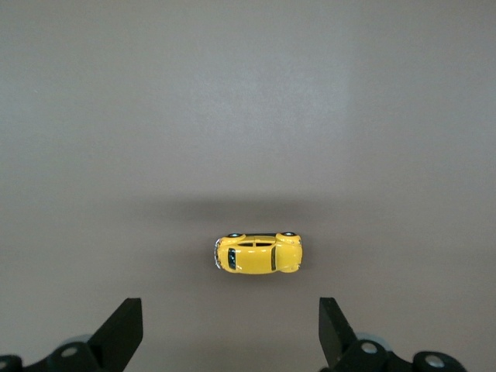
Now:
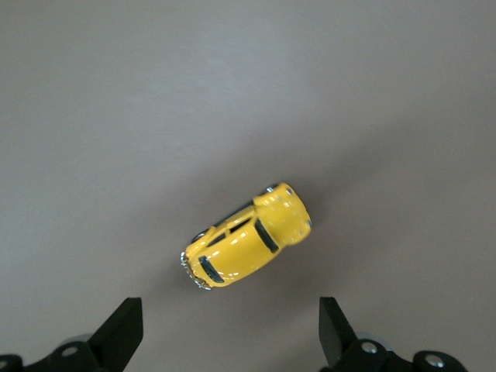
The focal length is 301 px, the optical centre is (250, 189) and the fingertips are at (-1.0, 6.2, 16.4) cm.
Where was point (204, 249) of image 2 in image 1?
[234, 244]
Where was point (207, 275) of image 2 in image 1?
[227, 260]
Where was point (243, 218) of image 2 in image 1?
[267, 242]
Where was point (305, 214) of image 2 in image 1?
[300, 259]
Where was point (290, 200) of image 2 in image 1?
[296, 246]
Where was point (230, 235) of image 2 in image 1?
[255, 246]
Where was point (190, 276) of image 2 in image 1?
[214, 255]
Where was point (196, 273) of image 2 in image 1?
[219, 255]
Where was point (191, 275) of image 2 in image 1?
[215, 255]
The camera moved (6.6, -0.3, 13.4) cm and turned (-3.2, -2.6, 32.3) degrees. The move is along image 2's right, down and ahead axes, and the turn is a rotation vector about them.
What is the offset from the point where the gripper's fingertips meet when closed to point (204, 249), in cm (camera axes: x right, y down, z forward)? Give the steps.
Same point in image 1: (234, 244)
Lens distortion: small
Without the rotation = (234, 244) rotated by (3.2, 2.6, -32.3) degrees = (274, 224)
Shift in x = 274 − 204 = 70 px
Pixels from centre = 274 − 250 = 24 px
Depth = (focal length × move right − pixels from centre × move ahead) ÷ shift = (301 × 6.6 − 24 × 13.4) ÷ 70 = (1986.6 − 321.6) ÷ 70 = 1665 ÷ 70 = 23.8 cm
Right of the camera = (x − centre x) × depth ÷ focal length = (204 − 250) × 23.8 ÷ 301 = -3.6 cm
Down from the camera = (y − centre y) × depth ÷ focal length = (249 − 189) × 23.8 ÷ 301 = 4.7 cm
Offset = (right, down, depth) − fingertips = (-3.6, 4.7, 23.8) − (-1.0, 6.2, 16.4) = (-2.6, -1.5, 7.4) cm
If I closed now, would that point be between the fingertips? no
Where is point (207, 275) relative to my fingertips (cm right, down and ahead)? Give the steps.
Same point in image 1: (227, 260)
Lens distortion: small
Without the rotation = (227, 260) rotated by (3.2, 2.6, -32.3) degrees = (277, 241)
Shift in x = 277 − 207 = 70 px
Pixels from centre = 277 − 250 = 27 px
Depth = (focal length × move right − pixels from centre × move ahead) ÷ shift = (301 × 6.6 − 27 × 13.4) ÷ 70 = (1986.6 − 361.8) ÷ 70 = 1624.8 ÷ 70 = 23.2 cm
Right of the camera = (x − centre x) × depth ÷ focal length = (207 − 250) × 23.2 ÷ 301 = -3.3 cm
Down from the camera = (y − centre y) × depth ÷ focal length = (275 − 189) × 23.2 ÷ 301 = 6.6 cm
Offset = (right, down, depth) − fingertips = (-3.3, 6.6, 23.2) − (-1.0, 6.2, 16.4) = (-2.3, 0.4, 6.8) cm
If I closed now, would that point be between the fingertips? no
